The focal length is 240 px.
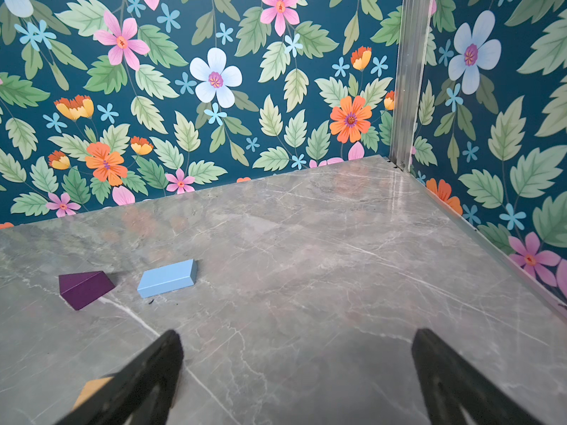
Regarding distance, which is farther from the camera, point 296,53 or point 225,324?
point 296,53

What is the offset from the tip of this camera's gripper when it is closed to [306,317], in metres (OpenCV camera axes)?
(0.022, 0.047, 0.140)

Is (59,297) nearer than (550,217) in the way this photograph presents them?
No

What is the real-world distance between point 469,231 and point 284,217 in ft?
0.805

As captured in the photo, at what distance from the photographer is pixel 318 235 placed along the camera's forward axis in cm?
33.2

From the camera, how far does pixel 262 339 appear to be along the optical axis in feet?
0.736

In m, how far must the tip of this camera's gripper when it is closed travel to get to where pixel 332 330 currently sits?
0.144

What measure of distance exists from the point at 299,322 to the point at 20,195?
604mm

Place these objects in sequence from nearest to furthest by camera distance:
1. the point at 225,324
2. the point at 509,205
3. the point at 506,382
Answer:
the point at 506,382
the point at 225,324
the point at 509,205

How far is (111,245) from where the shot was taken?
14.98 inches

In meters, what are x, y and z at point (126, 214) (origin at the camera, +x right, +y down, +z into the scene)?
(-0.301, 0.004, 0.458)

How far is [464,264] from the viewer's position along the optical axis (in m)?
0.261

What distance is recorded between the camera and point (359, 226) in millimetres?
335

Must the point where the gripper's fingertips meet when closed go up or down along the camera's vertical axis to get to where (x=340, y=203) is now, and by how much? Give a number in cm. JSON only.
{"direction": "up", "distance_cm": 6.3}

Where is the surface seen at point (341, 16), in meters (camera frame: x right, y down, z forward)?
(0.097, -0.305, 0.395)

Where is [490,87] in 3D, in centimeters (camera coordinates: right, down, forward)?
(25.8, -14.5, 29.4)

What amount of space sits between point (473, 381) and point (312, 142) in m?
0.458

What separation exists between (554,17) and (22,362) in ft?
1.970

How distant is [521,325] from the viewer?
0.203 m

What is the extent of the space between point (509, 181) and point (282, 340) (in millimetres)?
322

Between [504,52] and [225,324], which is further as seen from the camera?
[504,52]

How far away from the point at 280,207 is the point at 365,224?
0.138 metres

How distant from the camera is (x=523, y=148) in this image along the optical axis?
0.269m

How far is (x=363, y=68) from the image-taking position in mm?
436

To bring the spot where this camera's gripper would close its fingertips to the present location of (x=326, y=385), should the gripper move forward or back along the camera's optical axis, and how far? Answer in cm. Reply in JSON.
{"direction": "forward", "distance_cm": 9.2}

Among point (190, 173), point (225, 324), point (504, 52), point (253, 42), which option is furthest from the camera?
point (190, 173)

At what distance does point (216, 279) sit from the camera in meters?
0.292
